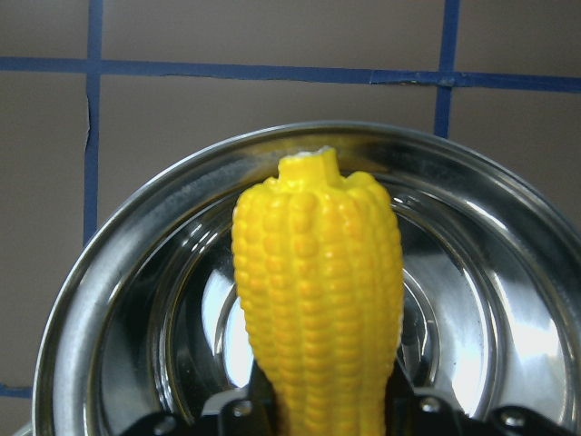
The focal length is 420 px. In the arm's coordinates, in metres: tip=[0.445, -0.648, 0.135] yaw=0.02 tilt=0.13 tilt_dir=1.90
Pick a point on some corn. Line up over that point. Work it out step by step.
Corn: pixel (318, 247)
Spot straight below the gripper: (323, 371)
Offset right in the image ≈ -0.001 m
Offset up in the image ≈ 0.049 m
Image right, in the arm's axes = (cos(yaw), sin(yaw)) = (cos(0.02), sin(0.02)) = (1.000, 0.020)
Image up, in the arm's axes = (-sin(yaw), cos(yaw)) = (-0.020, 1.000)
Move = offset right × image right + offset up × image up = -0.001 × (1.000, 0.020) + 0.049 × (-0.020, 1.000) = (-0.002, 0.049) m
Goal = tip + move = (0.445, -0.648) + (-0.002, 0.049) = (0.443, -0.599) m
Distance to move = √((-0.002)² + 0.049²) = 0.049 m
Lined up already (within 0.02 m)? 0.049 ≥ 0.02, so no
